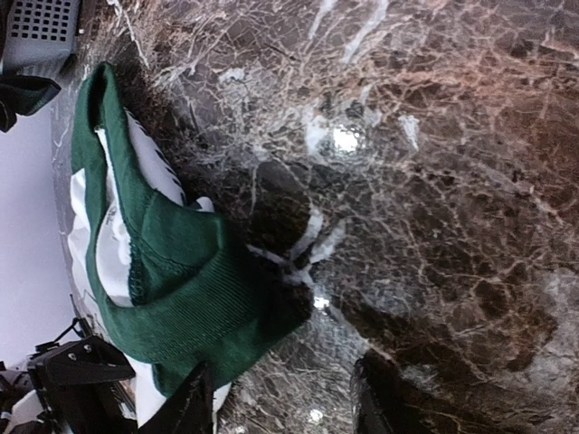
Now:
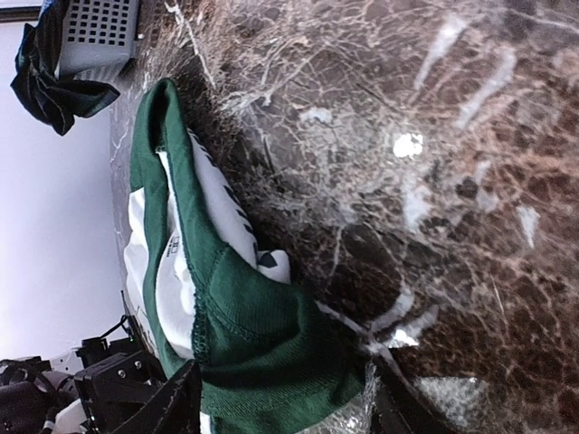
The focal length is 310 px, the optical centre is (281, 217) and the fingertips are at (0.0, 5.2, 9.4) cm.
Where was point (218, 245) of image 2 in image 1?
[148, 191]
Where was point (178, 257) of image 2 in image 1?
[117, 220]
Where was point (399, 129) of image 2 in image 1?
[297, 73]
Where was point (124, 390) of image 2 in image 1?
[76, 371]
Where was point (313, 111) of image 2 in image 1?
[229, 72]
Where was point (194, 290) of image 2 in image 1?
[129, 240]
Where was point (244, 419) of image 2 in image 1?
[183, 363]
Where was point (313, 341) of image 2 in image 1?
[232, 256]
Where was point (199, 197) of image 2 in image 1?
[132, 158]
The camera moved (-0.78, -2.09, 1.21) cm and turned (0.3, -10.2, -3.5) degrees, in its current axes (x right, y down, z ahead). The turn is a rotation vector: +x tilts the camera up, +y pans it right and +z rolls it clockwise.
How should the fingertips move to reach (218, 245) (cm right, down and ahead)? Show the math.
In image 1: (148, 191)
Lens distortion: small
Corrected for the turn = (148, 191) rotated by (-0.3, 10.2, 3.5) degrees = (211, 188)
Disparity in y = 188 − 245 = -57 px
Pixels from centre = 188 − 217 = -29 px
Depth = (focal length × move down − pixels from centre × move ahead) ÷ disparity = (310 × (-2.09) − (-29) × 1.21) ÷ (-57) = (-647.9 − (-35.09)) ÷ (-57) = -612.81 ÷ (-57) = 10.8 cm
Right of the camera = (x − centre x) × depth ÷ focal length = (218 − 281) × 10.8 ÷ 310 = -2.2 cm
Down from the camera = (y − centre y) × depth ÷ focal length = (245 − 217) × 10.8 ÷ 310 = 1.0 cm
Offset = (right, down, depth) − fingertips = (-2.2, 1.0, 10.8) − (0.0, 5.2, 9.4) = (-2.2, -4.2, 1.4) cm
Would the fingertips close on that exact spot? no
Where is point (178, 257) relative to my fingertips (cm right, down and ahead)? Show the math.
In image 1: (117, 220)
Lens distortion: large, but it mostly cancels out here
Corrected for the turn = (117, 220) rotated by (-0.3, 10.2, 3.5) degrees = (182, 214)
Disparity in y = 214 − 257 = -43 px
Pixels from centre = 214 − 217 = -3 px
Depth = (focal length × move down − pixels from centre × move ahead) ÷ disparity = (310 × (-2.09) − (-3) × 1.21) ÷ (-43) = (-647.9 − (-3.63)) ÷ (-43) = -644.27 ÷ (-43) = 15.0 cm
Right of the camera ≈ -5.2 cm
Down from the camera ≈ 2.0 cm
Offset = (right, down, depth) − fingertips = (-5.2, 2.0, 15.0) − (0.0, 5.2, 9.4) = (-5.2, -3.2, 5.6) cm
Would the fingertips close on that exact spot? no
